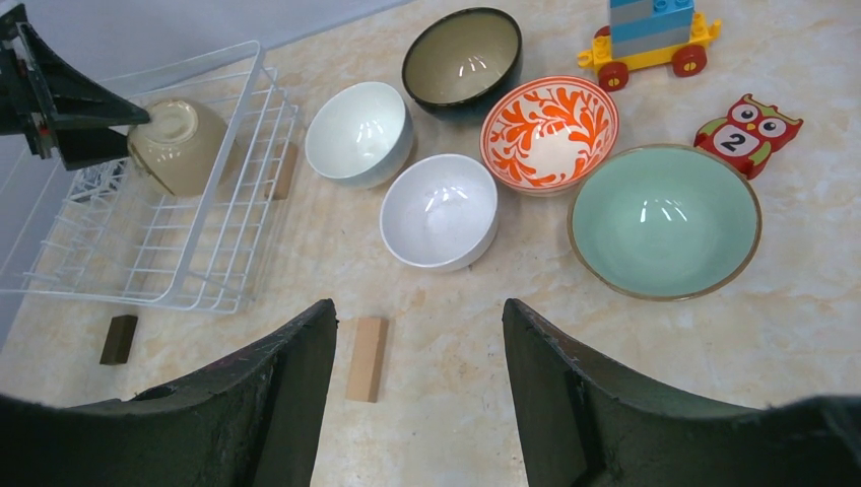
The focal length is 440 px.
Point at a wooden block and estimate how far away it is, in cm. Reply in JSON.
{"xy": [366, 367], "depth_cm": 39.4}
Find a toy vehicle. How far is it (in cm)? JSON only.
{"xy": [682, 55], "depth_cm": 38.8}
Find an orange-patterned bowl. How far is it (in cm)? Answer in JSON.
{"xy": [551, 126], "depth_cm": 41.2}
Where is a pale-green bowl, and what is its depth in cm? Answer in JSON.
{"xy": [665, 215], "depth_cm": 33.8}
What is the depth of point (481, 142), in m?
0.39
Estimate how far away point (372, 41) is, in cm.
59.8
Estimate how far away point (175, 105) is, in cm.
46.6
